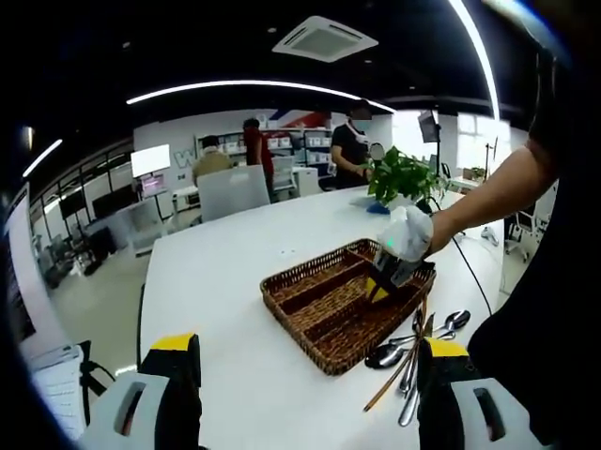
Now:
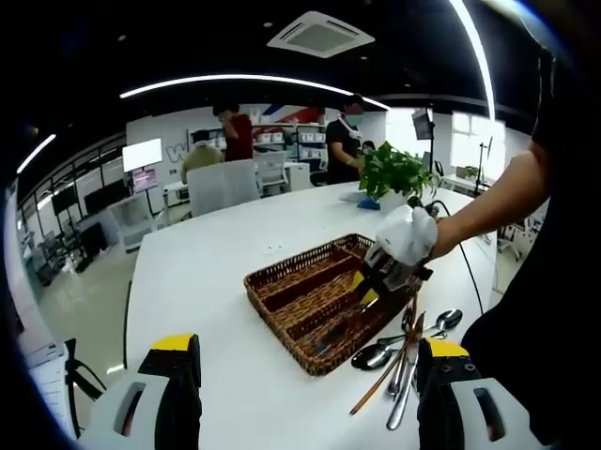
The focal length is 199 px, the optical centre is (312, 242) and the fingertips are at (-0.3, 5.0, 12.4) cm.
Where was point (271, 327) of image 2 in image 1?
[288, 330]
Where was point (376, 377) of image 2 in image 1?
[388, 375]
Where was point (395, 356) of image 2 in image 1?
[406, 356]
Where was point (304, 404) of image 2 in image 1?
[321, 403]
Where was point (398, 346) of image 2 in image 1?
[409, 346]
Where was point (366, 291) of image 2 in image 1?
[376, 291]
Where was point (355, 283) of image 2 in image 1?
[369, 287]
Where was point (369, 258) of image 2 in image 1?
[378, 261]
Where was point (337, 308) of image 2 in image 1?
[352, 311]
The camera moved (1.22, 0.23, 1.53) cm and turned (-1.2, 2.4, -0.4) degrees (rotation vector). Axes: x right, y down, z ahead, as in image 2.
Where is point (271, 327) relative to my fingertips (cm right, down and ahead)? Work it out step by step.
Match in image 1: (288, 330)
Lens distortion: small
Without the rotation = (288, 330) rotated by (1.2, -2.4, 0.4) degrees = (279, 325)
Shift in x = 279 - 271 = 8 px, too small to triangulate
Depth ~ 32.5 cm
Right of the camera ~ -7.2 cm
Down from the camera ~ 15.1 cm
Offset = (right, down, depth) - fingertips = (-7.2, 15.1, 32.5) - (-0.3, 5.0, 12.4) = (-6.9, 10.1, 20.1) cm
Between the fingers? no
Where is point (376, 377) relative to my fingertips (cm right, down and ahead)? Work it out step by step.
Match in image 1: (388, 375)
Lens distortion: too large to triangulate
Depth ~ 24.1 cm
Right of the camera ~ 9.8 cm
Down from the camera ~ 20.5 cm
Offset = (right, down, depth) - fingertips = (9.8, 20.5, 24.1) - (-0.3, 5.0, 12.4) = (10.1, 15.5, 11.7) cm
Between the fingers? no
